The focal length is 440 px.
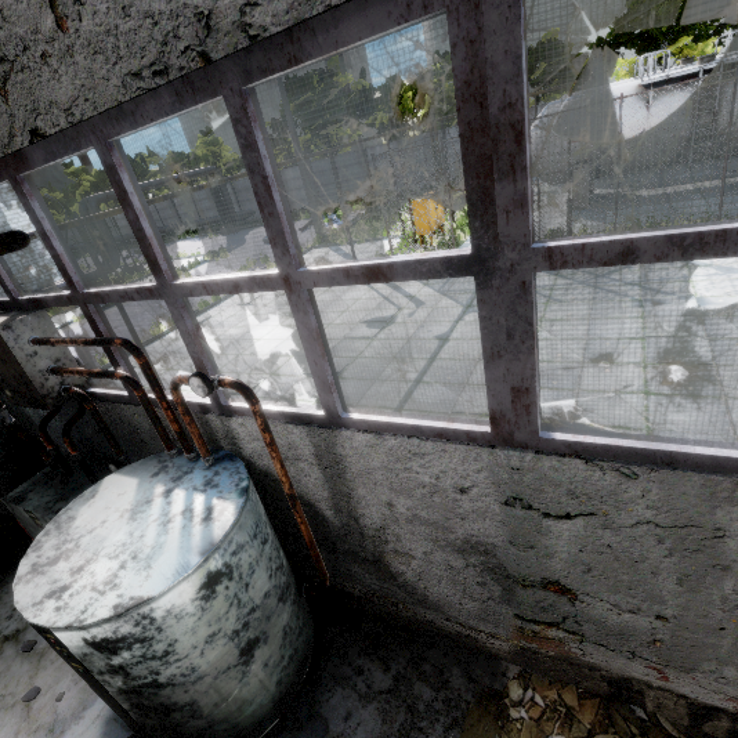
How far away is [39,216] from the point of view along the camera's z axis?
3.90 metres

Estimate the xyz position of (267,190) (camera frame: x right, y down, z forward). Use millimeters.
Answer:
(-630, -1099, 2741)

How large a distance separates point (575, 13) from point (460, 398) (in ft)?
299

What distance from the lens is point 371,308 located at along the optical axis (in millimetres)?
13867

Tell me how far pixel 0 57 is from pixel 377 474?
407cm

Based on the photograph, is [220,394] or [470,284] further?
[470,284]

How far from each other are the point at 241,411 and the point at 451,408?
497cm

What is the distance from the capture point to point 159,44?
252 cm

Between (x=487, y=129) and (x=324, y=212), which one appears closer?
(x=487, y=129)

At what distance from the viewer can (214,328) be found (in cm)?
1570

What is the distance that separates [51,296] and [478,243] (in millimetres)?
4385

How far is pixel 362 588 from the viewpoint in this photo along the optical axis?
464 cm

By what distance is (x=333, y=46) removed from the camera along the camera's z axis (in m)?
2.18

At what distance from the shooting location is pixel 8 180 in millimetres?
3807

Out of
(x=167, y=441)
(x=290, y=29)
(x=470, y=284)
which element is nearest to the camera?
(x=290, y=29)

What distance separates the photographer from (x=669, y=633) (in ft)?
10.1

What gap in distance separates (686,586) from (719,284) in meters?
9.99

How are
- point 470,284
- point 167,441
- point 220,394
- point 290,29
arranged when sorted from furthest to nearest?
point 470,284 → point 167,441 → point 220,394 → point 290,29

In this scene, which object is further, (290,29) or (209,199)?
(209,199)

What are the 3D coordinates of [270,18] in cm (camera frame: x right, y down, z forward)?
(-49, -171, 220)

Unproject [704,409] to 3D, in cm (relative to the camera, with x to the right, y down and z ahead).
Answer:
(501, 62, 678)

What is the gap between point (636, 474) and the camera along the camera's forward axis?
2589 millimetres

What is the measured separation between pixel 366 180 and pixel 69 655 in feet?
123
